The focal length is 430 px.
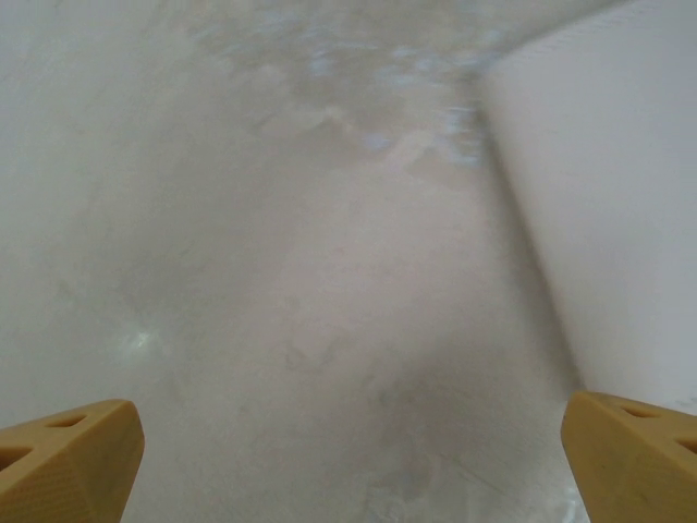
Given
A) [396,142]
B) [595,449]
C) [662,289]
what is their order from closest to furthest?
[595,449] < [662,289] < [396,142]

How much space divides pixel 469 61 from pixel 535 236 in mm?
65

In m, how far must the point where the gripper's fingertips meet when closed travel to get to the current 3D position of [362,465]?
0.062

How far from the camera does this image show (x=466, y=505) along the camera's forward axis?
0.134 metres

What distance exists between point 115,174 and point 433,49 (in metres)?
0.143

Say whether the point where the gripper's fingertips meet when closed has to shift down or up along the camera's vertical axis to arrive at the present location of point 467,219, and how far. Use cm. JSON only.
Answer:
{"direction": "up", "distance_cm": 4.7}

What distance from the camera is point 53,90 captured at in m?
0.203

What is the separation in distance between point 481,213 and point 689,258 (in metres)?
0.060

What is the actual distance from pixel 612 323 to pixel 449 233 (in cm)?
5.6

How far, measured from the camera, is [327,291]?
6.06 inches

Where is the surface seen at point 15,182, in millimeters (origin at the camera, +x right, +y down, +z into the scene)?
(-159, -37, 204)

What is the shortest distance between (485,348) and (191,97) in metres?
0.153

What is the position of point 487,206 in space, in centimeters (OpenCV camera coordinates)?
(4.8, -1.7, 14.1)

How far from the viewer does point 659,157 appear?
128mm

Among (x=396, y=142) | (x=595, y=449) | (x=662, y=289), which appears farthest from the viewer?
(x=396, y=142)

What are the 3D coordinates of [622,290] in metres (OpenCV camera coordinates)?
(0.084, 0.010, 0.127)

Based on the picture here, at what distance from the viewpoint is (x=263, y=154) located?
0.167 m

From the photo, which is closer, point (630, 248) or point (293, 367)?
point (630, 248)

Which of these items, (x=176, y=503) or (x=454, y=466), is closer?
(x=454, y=466)

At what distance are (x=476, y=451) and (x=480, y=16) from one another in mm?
147

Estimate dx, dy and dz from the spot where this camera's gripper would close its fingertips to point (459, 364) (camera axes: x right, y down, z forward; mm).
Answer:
(37, 0, 45)

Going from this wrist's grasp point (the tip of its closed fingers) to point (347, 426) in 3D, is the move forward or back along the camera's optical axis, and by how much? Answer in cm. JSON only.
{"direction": "forward", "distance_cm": 5.3}

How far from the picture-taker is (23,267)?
0.197 meters

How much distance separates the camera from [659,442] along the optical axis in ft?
0.222

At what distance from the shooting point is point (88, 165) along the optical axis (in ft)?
0.630

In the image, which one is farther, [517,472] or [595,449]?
[517,472]

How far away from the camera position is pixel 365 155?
6.10 inches
